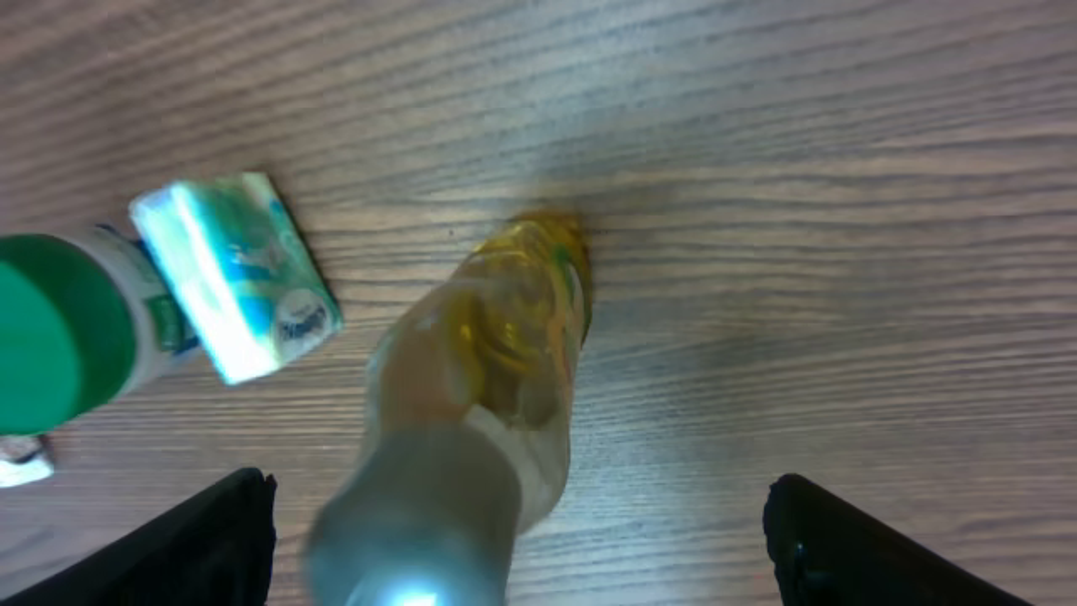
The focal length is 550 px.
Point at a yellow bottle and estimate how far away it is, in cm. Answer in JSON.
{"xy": [458, 482], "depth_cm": 8.2}
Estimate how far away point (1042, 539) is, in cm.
23.3
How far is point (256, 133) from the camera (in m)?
0.23
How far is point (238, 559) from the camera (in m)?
0.08
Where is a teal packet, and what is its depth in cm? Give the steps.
Pixel: (214, 226)
Edge pixels: (190, 181), (289, 363)
Size in pixels = sqrt((289 - 190)^2 + (363 - 181)^2) = 207 px
True size: about 7.3 cm
Distance = focal length * true size / size in pixels = 550 * 7.3 / 207 = 19.4 cm
